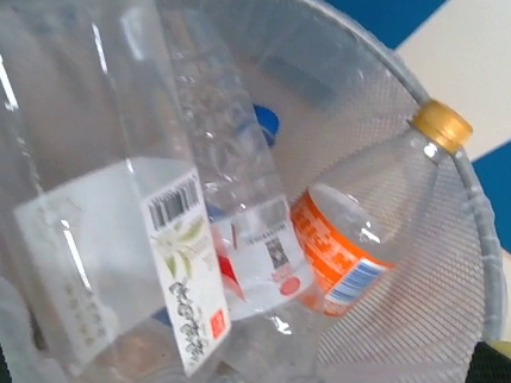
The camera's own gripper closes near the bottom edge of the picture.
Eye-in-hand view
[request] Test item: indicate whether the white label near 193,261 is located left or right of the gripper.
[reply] Confirmed: left.
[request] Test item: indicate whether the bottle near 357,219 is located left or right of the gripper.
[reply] Confirmed: right.
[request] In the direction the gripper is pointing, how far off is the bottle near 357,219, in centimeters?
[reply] The bottle near 357,219 is 16.3 centimeters ahead.
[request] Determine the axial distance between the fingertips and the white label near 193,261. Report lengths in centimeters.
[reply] Looks like 8.8 centimeters.
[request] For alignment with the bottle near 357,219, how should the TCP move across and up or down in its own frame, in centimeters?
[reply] The gripper should go 7.1 centimeters right and 5.6 centimeters down.
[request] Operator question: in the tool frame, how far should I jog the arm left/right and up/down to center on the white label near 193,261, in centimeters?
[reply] You'd move 1.6 centimeters left and 3.4 centimeters down.
